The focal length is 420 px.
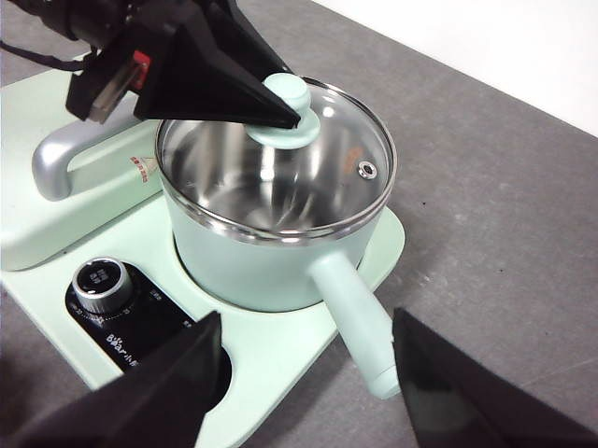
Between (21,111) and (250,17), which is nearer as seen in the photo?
(21,111)

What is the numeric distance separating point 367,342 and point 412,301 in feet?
0.57

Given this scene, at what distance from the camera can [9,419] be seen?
0.28 m

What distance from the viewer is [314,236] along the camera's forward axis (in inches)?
9.32

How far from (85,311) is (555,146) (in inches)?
22.99

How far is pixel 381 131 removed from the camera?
0.30 meters

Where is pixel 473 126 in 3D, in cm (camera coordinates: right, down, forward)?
(22.7, -13.1, 57.6)

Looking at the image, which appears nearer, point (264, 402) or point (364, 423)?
point (264, 402)

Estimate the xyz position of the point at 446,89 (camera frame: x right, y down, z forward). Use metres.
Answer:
(0.208, -0.199, 0.629)

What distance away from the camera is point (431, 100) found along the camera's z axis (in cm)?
60.6

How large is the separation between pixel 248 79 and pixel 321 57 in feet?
1.50

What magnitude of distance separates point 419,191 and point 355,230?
0.25m

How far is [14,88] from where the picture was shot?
36.3 centimetres

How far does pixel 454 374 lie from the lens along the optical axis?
8.3 centimetres

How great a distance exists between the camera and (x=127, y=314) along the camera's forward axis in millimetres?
283

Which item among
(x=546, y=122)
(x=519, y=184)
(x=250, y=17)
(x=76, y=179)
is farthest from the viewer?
(x=250, y=17)

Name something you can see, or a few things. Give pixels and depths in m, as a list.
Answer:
- small steam vent (365, 169): 0.269 m
- dial (101, 280): 0.275 m

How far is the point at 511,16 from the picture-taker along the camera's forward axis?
580 mm
